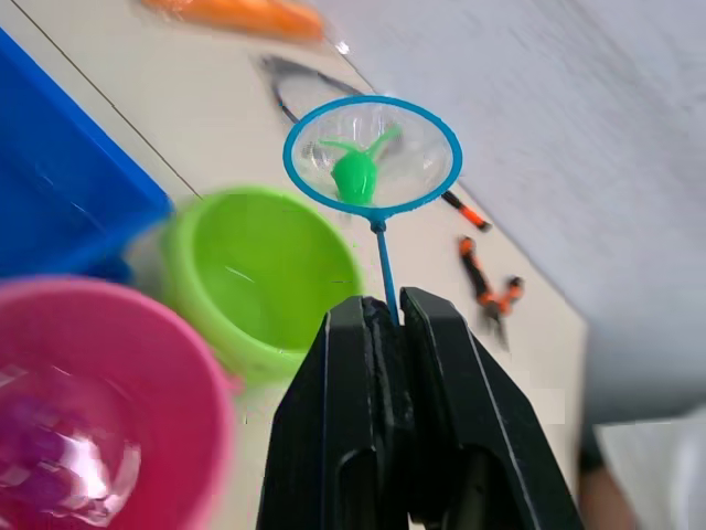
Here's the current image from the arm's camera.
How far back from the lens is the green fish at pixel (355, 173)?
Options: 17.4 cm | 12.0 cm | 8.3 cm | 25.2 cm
17.4 cm
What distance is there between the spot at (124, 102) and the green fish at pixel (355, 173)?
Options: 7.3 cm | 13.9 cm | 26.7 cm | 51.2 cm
26.7 cm
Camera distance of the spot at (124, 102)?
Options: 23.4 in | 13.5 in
13.5 in
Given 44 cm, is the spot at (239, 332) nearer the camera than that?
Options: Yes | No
Yes
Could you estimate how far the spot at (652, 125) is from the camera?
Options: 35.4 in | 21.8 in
21.8 in
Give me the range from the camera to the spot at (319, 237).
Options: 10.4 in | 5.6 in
10.4 in
